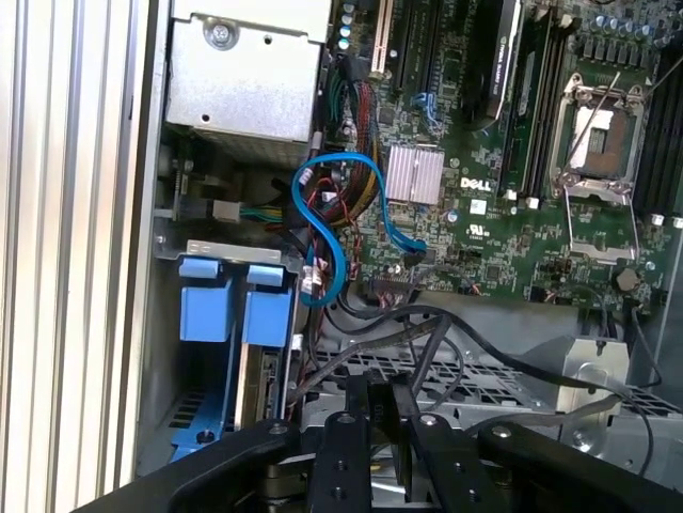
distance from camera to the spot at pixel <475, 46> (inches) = 12.4
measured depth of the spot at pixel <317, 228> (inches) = 9.3
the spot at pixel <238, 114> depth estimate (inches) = 7.2
